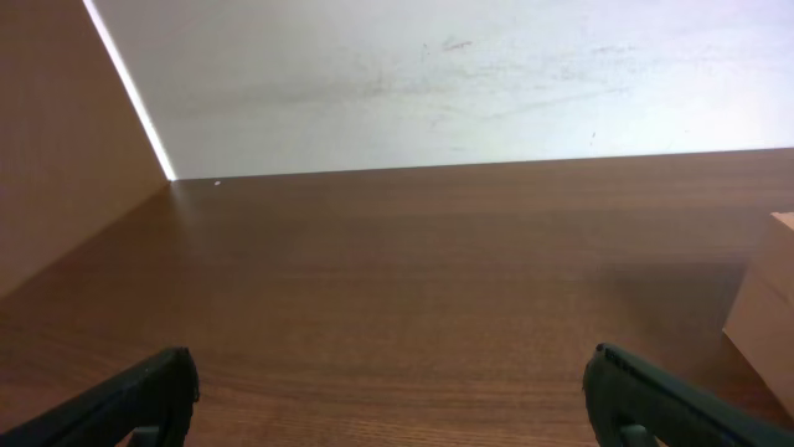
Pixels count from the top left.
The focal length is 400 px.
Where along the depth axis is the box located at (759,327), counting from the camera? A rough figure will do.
around 25 cm
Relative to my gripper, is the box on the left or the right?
right
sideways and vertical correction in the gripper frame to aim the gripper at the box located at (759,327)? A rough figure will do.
23 cm right and 10 cm down
